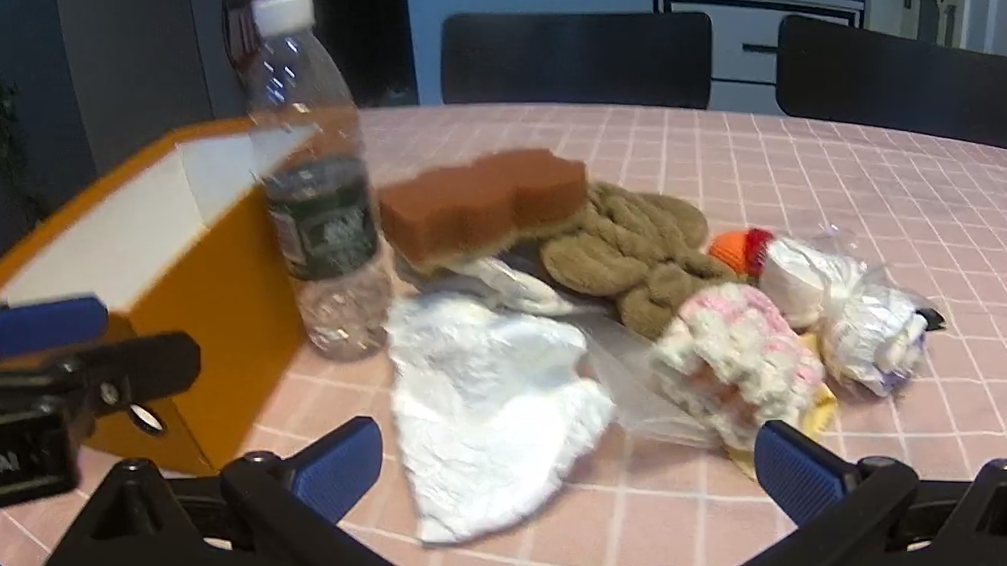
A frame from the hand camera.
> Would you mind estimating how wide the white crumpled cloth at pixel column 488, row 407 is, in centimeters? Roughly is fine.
It's about 11 centimeters across.
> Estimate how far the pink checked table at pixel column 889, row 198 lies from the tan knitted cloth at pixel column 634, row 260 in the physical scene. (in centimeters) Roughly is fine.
Just about 35 centimeters.
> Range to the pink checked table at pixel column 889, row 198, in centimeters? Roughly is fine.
It's 53 centimeters away.
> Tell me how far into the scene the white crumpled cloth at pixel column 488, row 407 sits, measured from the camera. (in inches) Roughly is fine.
Around 12 inches.
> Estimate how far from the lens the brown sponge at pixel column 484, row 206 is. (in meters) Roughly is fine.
Depth: 0.30 meters.
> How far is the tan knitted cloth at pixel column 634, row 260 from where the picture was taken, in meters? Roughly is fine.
Depth: 0.34 meters.
